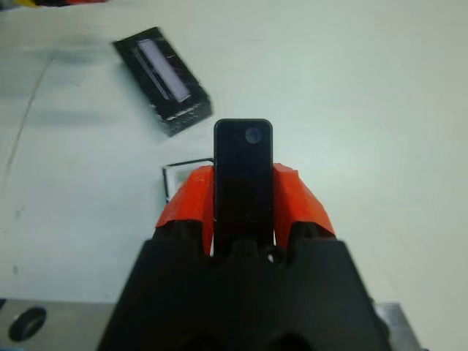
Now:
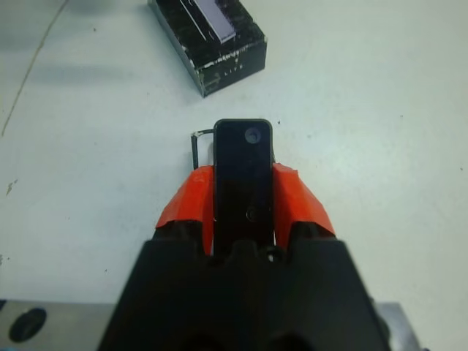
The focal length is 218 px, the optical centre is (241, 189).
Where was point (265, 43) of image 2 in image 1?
[212, 101]
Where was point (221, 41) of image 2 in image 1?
[180, 100]
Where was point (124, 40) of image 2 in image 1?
[105, 93]
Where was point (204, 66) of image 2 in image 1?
[168, 119]
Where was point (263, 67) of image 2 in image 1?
[212, 114]
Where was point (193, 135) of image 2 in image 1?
[163, 168]
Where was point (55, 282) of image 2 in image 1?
[62, 281]
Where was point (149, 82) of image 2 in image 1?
[127, 127]
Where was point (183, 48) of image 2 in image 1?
[153, 106]
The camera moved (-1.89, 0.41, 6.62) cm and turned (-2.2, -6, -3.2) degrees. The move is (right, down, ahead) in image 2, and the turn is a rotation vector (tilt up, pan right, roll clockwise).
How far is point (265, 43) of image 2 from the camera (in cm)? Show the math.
Same point in image 1: (212, 101)
Lens distortion: small
With the camera's turn undone = (212, 101) rotated by (2.2, 6, 3.2) degrees = (240, 91)
Parallax in y = 91 − 43 = 48 px
Pixels from centre = 91 − 189 = -98 px
Depth = (focal length × move down − pixels from centre × move ahead) ÷ parallax = (218 × 0.41 − (-98) × 6.62) ÷ 48 = (89.38 − (-648.76)) ÷ 48 = 738.14 ÷ 48 = 15.4 cm
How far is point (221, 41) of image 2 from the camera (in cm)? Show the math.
Same point in image 1: (180, 100)
Lens distortion: small
With the camera's turn undone = (180, 100) rotated by (2.2, 6, 3.2) degrees = (208, 90)
Parallax in y = 90 − 41 = 49 px
Pixels from centre = 90 − 189 = -99 px
Depth = (focal length × move down − pixels from centre × move ahead) ÷ parallax = (218 × 0.41 − (-99) × 6.62) ÷ 49 = (89.38 − (-655.38)) ÷ 49 = 744.76 ÷ 49 = 15.2 cm
